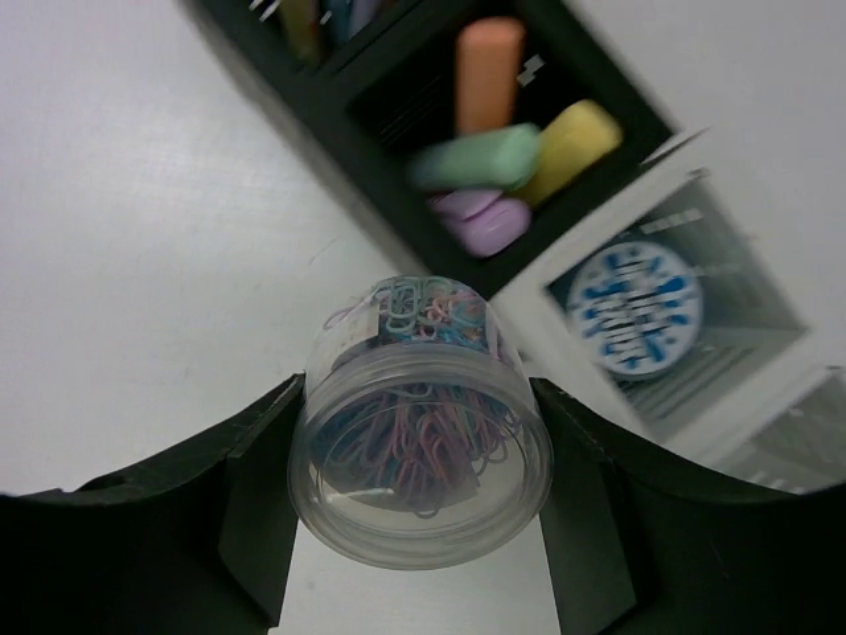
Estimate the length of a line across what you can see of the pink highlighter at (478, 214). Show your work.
Actual size ≈ 2.1 cm
Endpoints: (454, 234), (501, 196)
Size in the image = √((501 - 454)² + (234 - 196)²) = 60 px
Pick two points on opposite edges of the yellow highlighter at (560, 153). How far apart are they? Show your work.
Actual size ≈ 2.2 cm
Endpoints: (543, 130), (576, 175)
Size in the image = √((576 - 543)² + (175 - 130)²) = 56 px
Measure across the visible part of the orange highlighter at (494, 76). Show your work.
Actual size ≈ 2.4 cm
Endpoints: (456, 76), (516, 76)
Size in the image = 516 - 456 = 60 px
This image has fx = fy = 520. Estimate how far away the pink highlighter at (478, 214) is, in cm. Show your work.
Depth = focal length × actual size / size in the image = 520 × 2.1 / 60 = 18.2 cm
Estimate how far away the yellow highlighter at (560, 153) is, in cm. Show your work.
Depth = focal length × actual size / size in the image = 520 × 2.2 / 56 = 20.4 cm
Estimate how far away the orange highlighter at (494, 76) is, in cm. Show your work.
Depth = focal length × actual size / size in the image = 520 × 2.4 / 60 = 20.8 cm
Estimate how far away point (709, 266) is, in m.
0.23
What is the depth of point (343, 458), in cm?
12.1
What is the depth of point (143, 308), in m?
0.30
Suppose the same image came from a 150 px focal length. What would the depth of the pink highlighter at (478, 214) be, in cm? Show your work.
Depth = focal length × actual size / size in the image = 150 × 2.1 / 60 = 5.2 cm
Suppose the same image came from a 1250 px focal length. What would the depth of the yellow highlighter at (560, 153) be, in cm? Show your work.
Depth = focal length × actual size / size in the image = 1250 × 2.2 / 56 = 49.1 cm
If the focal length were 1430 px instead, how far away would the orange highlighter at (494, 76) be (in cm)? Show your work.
Depth = focal length × actual size / size in the image = 1430 × 2.4 / 60 = 57.2 cm
